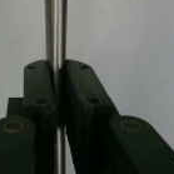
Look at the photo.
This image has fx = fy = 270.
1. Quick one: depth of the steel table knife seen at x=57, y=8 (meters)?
Close to 0.086 m.
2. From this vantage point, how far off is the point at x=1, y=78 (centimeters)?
Maybe 14.2 cm.
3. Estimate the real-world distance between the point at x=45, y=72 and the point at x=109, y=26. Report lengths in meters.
My estimate is 0.084 m.
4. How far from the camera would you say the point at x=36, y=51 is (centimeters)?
Approximately 14.8 cm.
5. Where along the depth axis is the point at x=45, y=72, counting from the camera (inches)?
3.4 in or so.
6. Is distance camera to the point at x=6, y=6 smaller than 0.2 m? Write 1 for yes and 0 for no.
1
